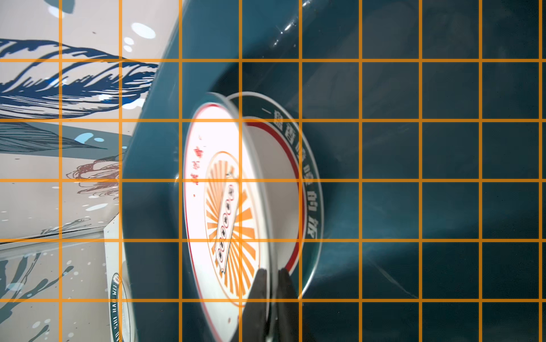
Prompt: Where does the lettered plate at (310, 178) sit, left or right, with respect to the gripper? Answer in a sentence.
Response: In the photo, the lettered plate at (310, 178) is found to the right of the gripper.

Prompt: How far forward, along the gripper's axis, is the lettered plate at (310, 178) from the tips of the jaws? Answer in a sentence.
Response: The gripper's remaining advance to be level with the lettered plate at (310, 178) is 0.040 m.

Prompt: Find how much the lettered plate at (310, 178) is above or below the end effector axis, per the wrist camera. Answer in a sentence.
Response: The gripper's vertical error to the lettered plate at (310, 178), expressed in its own frame, is 0.030 m up.

